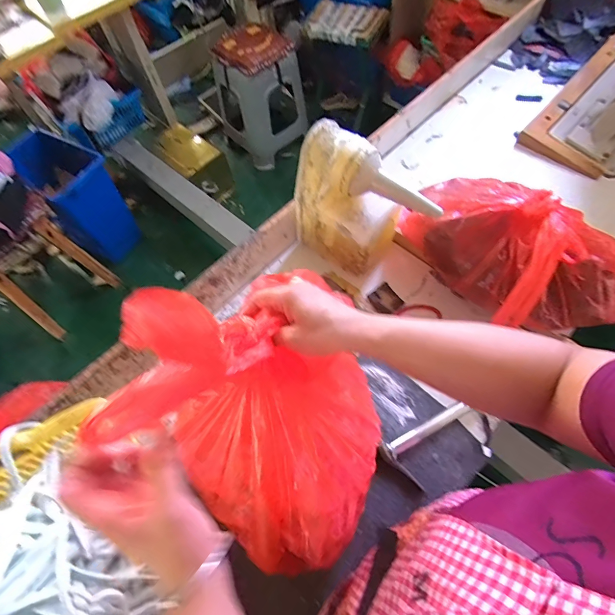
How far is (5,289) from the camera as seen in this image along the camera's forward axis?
126.3 cm

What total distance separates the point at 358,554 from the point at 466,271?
481 mm

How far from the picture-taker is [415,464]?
0.597 meters

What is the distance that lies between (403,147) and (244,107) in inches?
41.18

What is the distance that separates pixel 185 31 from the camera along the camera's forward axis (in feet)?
6.495

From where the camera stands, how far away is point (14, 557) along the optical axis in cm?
40.6

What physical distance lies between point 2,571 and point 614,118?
1249 mm

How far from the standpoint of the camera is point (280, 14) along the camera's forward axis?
188.4 cm

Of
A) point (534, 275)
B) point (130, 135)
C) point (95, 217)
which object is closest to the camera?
point (534, 275)

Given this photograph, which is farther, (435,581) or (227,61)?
(227,61)

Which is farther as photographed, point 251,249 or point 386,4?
point 386,4

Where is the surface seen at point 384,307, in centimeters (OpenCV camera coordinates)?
(15.4, 0.0, 73.7)

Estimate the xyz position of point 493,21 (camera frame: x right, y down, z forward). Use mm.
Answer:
(696, -1068, 1385)

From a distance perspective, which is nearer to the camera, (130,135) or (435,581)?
(435,581)

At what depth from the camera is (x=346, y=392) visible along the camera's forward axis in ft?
1.624

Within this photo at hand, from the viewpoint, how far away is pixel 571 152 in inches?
32.43

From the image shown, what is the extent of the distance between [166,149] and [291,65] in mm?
673

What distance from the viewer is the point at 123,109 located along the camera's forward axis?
1.580 meters

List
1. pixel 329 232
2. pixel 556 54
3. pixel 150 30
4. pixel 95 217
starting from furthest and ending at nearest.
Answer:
pixel 150 30
pixel 95 217
pixel 556 54
pixel 329 232

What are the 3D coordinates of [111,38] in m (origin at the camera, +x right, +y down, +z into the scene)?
(-0.872, -1.199, 1.648)

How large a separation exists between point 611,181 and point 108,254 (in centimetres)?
168.1

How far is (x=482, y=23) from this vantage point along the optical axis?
1414 mm

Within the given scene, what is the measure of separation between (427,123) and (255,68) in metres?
0.953
